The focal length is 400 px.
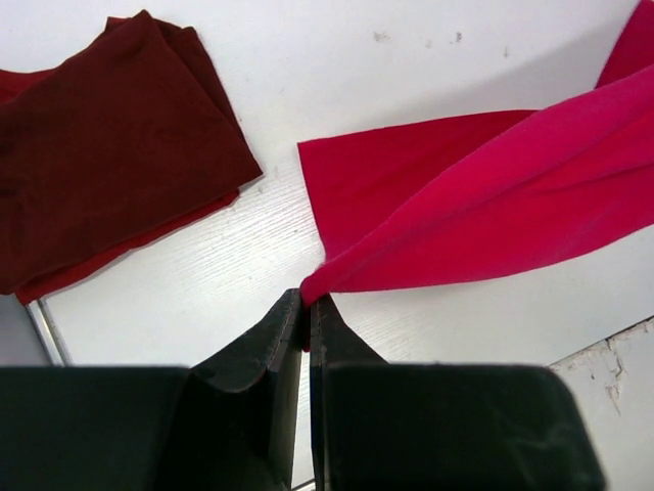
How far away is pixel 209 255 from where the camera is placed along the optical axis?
1.512 feet

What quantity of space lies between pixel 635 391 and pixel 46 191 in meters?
0.70

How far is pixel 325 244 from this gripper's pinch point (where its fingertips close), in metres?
0.31

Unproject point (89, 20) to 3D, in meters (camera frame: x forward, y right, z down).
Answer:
(0.460, -0.273, -0.269)

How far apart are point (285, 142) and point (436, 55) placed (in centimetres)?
20.9

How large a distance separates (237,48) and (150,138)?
0.503ft

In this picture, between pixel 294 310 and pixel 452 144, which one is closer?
pixel 294 310

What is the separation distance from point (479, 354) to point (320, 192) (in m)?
0.27

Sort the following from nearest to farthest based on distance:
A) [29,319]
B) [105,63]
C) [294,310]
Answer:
[294,310], [105,63], [29,319]

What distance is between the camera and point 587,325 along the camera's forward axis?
47.1cm

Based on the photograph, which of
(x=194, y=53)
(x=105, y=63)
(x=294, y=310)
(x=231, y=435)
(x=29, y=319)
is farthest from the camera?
(x=29, y=319)

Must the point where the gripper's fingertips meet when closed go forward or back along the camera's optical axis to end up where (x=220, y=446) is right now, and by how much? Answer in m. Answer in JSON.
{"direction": "back", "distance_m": 0.096}

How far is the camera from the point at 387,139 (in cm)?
46.3

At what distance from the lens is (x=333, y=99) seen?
46.8 cm

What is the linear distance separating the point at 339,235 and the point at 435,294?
132 mm

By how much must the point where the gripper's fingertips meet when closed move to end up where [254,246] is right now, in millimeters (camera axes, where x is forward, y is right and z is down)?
(313, -73, -23)

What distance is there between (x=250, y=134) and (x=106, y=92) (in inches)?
6.04

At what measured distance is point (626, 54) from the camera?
18.35 inches

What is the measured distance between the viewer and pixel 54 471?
0.03 metres

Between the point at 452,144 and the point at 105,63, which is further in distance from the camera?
the point at 452,144

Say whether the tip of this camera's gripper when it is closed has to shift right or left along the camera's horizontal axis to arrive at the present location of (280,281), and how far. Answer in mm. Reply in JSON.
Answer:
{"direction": "left", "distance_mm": 44}

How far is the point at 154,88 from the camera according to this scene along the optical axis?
409 mm

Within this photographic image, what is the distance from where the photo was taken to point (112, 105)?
0.41 m

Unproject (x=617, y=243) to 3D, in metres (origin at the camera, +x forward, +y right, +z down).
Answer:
(0.474, 0.354, -0.009)

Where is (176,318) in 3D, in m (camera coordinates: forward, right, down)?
(0.458, -0.169, 0.077)

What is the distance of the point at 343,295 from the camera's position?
0.46m
